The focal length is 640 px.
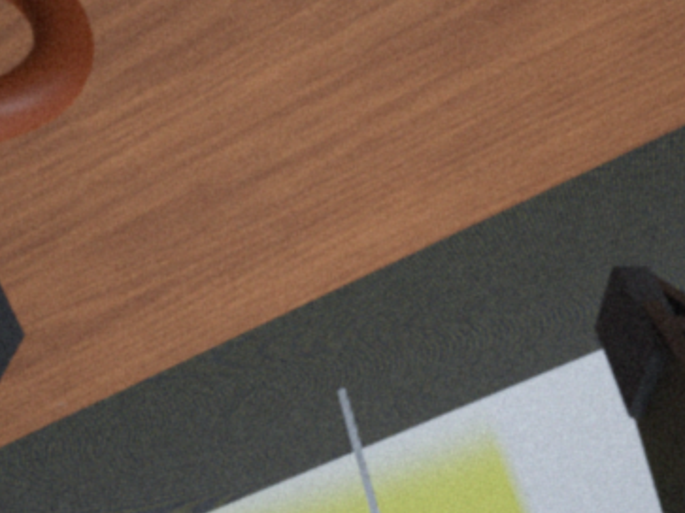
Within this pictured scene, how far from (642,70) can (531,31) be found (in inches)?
2.53

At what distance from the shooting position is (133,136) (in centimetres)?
20.0

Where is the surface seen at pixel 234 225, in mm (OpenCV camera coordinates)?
(-42, -13, 257)

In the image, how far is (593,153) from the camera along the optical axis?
0.283 m

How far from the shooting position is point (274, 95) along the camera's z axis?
0.200 m

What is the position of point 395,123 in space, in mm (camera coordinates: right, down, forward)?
(19, -48, 228)

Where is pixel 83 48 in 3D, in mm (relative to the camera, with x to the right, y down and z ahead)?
(-45, -37, 112)

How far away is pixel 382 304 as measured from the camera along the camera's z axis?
8.624 ft

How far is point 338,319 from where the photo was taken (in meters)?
2.639

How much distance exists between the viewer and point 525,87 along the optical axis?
22.9 centimetres

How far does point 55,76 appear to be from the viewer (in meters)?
0.106

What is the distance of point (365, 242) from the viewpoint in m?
0.297

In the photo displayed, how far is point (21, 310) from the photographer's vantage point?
269 mm
